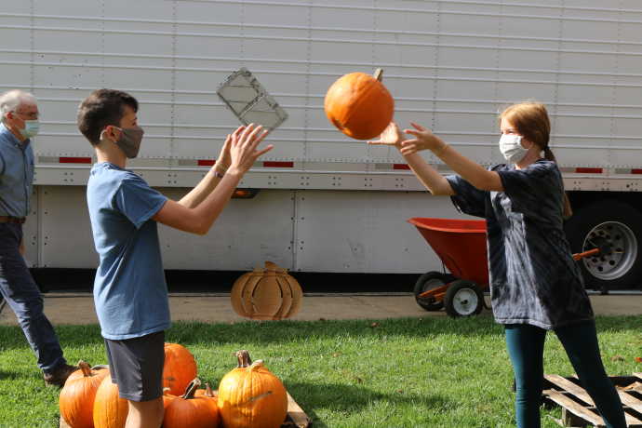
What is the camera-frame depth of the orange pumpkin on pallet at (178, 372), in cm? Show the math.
Opposite edges: (181, 344), (178, 395)
Real span across the line of sight: about 30.5 cm
Span in pixels = sqrt((181 - 178)^2 + (395 - 344)^2) = 51 px
Focal length: about 790 px
Depth = focal length * real span / span in pixels = 790 * 30.5 / 51 = 472.5 cm
